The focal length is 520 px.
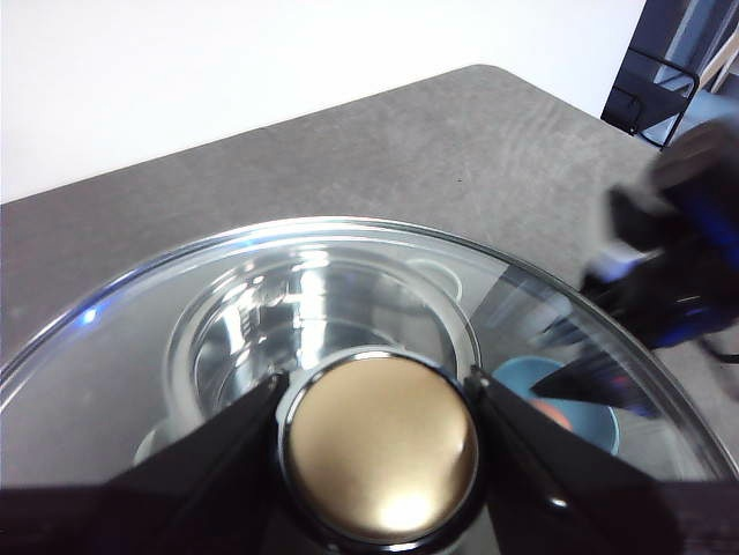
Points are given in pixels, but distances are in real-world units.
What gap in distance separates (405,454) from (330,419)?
16 millimetres

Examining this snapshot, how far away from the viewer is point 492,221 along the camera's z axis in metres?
0.739

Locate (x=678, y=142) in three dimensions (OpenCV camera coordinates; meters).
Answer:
(0.173, -0.078, 0.303)

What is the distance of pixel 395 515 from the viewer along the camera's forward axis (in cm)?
9.2

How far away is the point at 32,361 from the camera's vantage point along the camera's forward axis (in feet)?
0.526

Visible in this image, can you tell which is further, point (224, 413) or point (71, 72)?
point (71, 72)

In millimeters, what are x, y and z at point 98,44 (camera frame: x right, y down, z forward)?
(-338, -283, 637)

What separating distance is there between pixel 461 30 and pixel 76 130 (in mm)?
710

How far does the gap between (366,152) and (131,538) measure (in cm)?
80.8

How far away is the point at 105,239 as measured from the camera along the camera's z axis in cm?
65.0

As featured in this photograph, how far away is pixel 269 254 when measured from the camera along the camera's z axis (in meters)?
0.191

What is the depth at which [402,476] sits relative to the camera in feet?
0.316

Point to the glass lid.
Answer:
[232,301]

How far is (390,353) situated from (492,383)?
0.025m

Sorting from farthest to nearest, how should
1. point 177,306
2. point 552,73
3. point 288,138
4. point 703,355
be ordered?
point 552,73 → point 288,138 → point 703,355 → point 177,306

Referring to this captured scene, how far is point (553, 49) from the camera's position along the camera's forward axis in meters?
1.259

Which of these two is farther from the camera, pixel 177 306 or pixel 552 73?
pixel 552 73

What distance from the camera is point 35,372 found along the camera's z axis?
0.160m
